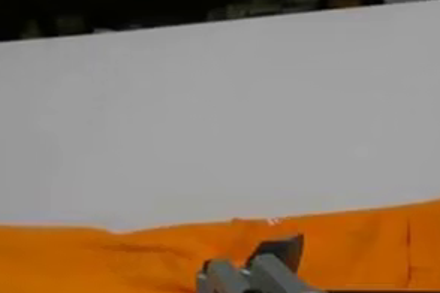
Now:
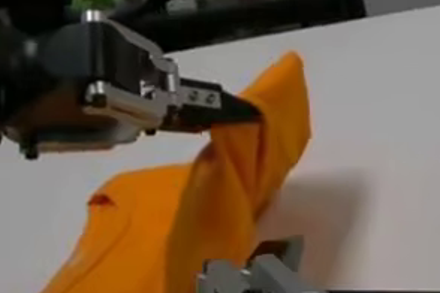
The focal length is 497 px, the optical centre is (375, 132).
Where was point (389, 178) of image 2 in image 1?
[392, 172]
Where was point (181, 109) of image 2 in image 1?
moved
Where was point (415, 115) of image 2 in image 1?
[422, 111]
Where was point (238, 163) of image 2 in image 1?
moved
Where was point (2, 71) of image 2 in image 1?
moved
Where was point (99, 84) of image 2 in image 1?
moved
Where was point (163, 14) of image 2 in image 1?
out of view
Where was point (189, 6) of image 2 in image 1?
out of view
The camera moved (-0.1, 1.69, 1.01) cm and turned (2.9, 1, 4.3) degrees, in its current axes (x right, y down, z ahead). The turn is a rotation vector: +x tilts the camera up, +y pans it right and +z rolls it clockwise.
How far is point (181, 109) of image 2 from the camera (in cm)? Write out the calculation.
Same point in image 1: it moved, so can't triangulate
Estimated depth ≈ 24.7 cm
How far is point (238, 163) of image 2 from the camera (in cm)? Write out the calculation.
Same point in image 1: it moved, so can't triangulate
Estimated depth ≈ 31.2 cm
